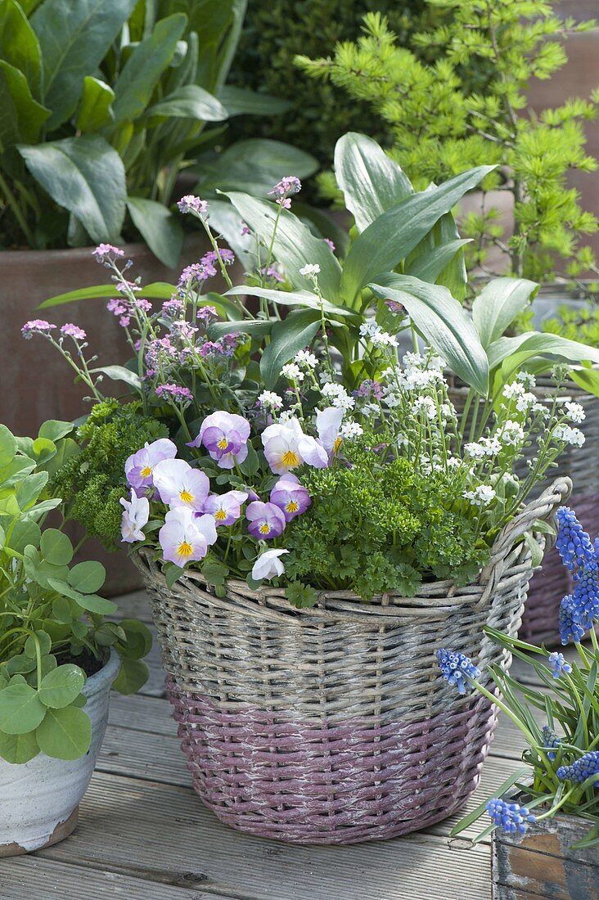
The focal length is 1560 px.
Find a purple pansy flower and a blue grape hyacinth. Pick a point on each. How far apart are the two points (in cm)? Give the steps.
Purple pansy flower: at (186, 537), depth ≈ 99.1 cm
Blue grape hyacinth: at (573, 540), depth ≈ 99.0 cm
Gap across the image ≈ 24.6 cm
Depth gap = 99.1 − 99.0 = 0.1 cm
Total distance = √(gap across the image² + depth gap²) = √(24.6² + 0.1²) = 24.6 cm
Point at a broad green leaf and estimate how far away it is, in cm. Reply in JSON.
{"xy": [401, 231], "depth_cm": 110.5}
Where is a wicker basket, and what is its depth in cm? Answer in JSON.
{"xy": [338, 695], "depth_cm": 103.7}
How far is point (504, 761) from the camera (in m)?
1.229
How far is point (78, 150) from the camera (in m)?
1.426
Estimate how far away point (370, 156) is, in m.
1.193
